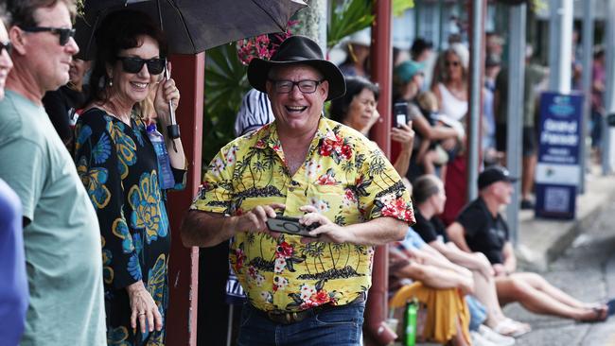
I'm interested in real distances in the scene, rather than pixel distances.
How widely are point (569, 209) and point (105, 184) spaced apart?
51.6ft

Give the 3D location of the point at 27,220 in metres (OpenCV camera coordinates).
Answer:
(-0.70, 0.12, 4.85)

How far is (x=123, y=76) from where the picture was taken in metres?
6.88

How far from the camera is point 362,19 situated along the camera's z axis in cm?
1141

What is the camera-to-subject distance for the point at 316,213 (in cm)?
638

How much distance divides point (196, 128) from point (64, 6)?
3.14 meters

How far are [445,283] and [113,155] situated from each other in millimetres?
5834

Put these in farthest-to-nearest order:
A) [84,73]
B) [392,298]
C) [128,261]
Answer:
[392,298]
[84,73]
[128,261]

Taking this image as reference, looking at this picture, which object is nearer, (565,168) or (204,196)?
(204,196)

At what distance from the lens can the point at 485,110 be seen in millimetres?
21147

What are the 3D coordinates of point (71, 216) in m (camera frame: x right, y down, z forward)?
(-0.62, 0.11, 5.09)

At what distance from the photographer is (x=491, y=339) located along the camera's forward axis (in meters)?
12.9

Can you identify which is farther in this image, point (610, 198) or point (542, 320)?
point (610, 198)

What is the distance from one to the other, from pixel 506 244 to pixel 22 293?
35.9 ft

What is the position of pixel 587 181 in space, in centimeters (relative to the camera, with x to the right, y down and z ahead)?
(427, 12, 2968)

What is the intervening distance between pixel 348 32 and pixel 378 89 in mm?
739

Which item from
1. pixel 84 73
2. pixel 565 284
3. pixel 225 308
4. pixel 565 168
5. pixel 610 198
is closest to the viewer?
pixel 84 73

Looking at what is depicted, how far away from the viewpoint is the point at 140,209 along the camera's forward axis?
264 inches

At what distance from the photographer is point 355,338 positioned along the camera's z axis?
6.92 metres

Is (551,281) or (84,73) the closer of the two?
(84,73)

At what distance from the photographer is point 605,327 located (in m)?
14.0

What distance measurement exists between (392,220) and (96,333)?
1.73 m

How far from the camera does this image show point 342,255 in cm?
678
